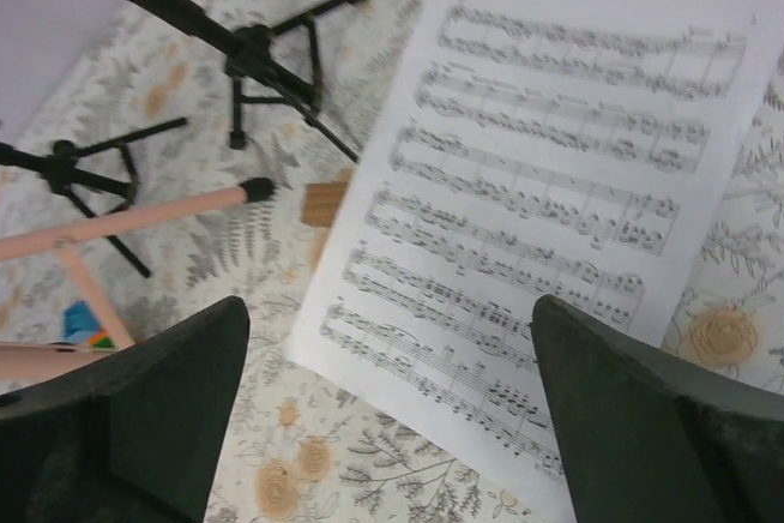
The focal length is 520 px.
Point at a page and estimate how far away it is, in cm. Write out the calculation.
Position in the image: (541, 178)
Edges: (375, 128), (693, 259)
Span in the image = √((693 - 375)² + (259 - 128)²) = 344 px
Physical span ≈ 21.9 cm
Depth = focal length × physical span / span in the image = 520 × 21.9 / 344 = 33.1 cm
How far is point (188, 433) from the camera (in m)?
0.107
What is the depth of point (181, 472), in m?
0.103
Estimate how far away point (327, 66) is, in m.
0.419
